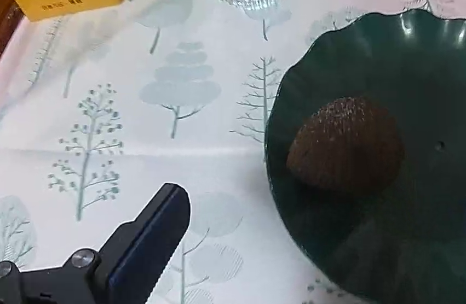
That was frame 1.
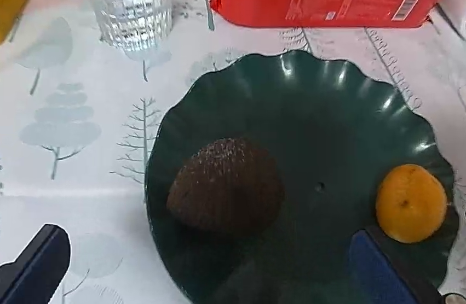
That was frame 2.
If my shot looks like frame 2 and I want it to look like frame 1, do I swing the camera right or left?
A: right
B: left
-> B
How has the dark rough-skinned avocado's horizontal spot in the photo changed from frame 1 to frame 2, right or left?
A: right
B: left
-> B
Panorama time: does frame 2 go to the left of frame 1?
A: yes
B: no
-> B
